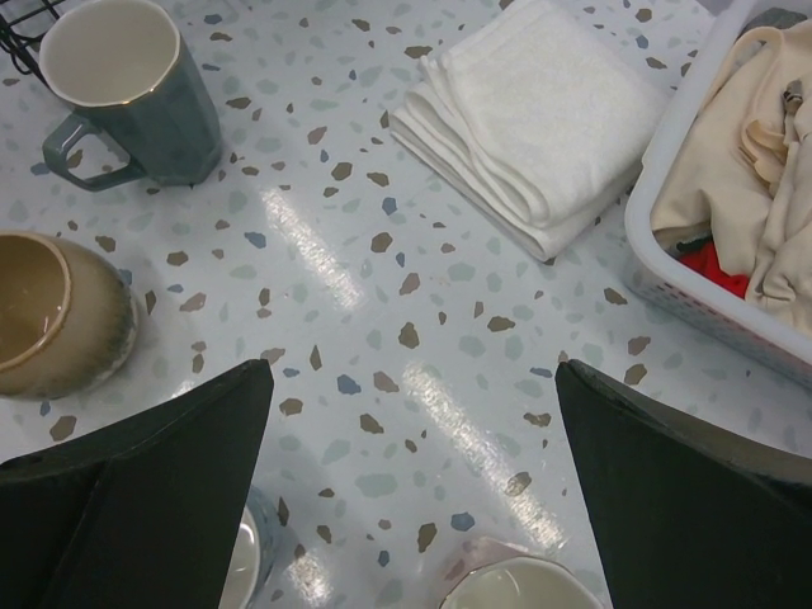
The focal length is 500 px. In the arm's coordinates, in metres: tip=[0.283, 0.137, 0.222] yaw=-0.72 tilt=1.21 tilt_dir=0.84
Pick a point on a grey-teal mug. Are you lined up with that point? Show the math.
Grey-teal mug: at (114, 57)
Where the gripper would land if lowered vertically: (402, 437)
Error right in the picture ≈ -0.192 m
Error up in the picture ≈ 0.232 m
Picture right, in the arm's axes = (cos(yaw), sin(yaw)) = (cos(-0.72), sin(-0.72)) = (0.752, -0.659)
Picture up, in the arm's axes = (-sin(yaw), cos(yaw)) = (0.659, 0.752)
Move = error right × picture right + error up × picture up = -0.192 × (0.752, -0.659) + 0.232 × (0.659, 0.752) = (0.009, 0.301) m
Goal = tip + move = (0.283, 0.137) + (0.009, 0.301) = (0.292, 0.438) m
Distance to move = √(0.009² + 0.301²) = 0.301 m
Lined up (within 0.02 m)? 0.301 ≥ 0.02, so no
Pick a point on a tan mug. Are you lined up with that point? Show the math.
Tan mug: at (69, 311)
Where the gripper would land if lowered vertically: (402, 437)
Error right in the picture ≈ -0.188 m
Error up in the picture ≈ 0.058 m
Picture right, in the arm's axes = (cos(yaw), sin(yaw)) = (cos(-0.72), sin(-0.72)) = (0.752, -0.659)
Picture up, in the arm's axes = (-sin(yaw), cos(yaw)) = (0.659, 0.752)
Move = error right × picture right + error up × picture up = -0.188 × (0.752, -0.659) + 0.058 × (0.659, 0.752) = (-0.103, 0.168) m
Goal = tip + move = (0.283, 0.137) + (-0.103, 0.168) = (0.180, 0.305) m
Distance to move = √((-0.103)² + 0.168²) = 0.197 m
Lined up (within 0.02 m)? 0.197 ≥ 0.02, so no
